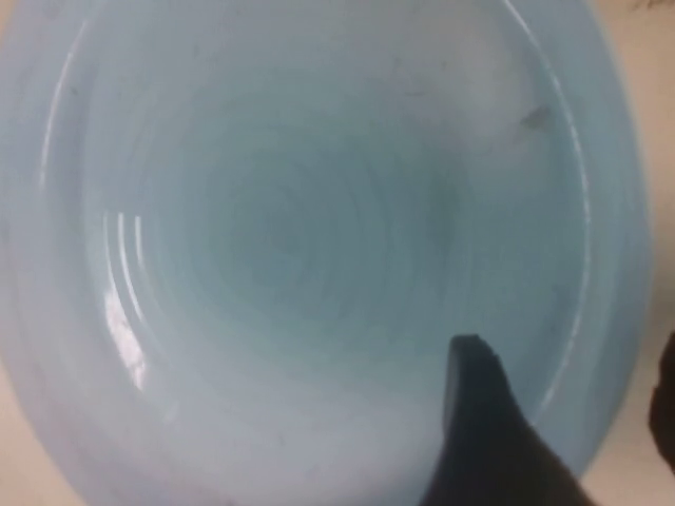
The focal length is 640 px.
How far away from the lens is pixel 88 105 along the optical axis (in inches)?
8.35

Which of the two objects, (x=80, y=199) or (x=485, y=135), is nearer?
(x=485, y=135)

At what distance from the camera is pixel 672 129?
0.434 ft

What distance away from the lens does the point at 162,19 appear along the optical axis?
0.637 feet

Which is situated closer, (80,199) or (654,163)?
(654,163)

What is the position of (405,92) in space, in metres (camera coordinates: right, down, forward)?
(0.019, -0.042, 0.160)

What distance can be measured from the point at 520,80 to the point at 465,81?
0.013 m

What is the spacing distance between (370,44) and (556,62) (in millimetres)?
46

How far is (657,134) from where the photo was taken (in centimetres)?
13.4

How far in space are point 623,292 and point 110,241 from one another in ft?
0.512

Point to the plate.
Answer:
(296, 242)

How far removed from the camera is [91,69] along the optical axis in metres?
0.210

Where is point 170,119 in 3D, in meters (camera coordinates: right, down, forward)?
(-0.049, -0.043, 0.196)

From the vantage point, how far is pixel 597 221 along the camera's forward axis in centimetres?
14.3

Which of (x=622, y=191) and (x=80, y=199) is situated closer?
(x=622, y=191)

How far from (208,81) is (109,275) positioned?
0.074 m

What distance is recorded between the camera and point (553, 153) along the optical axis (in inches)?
5.77

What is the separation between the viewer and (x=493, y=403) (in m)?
0.088
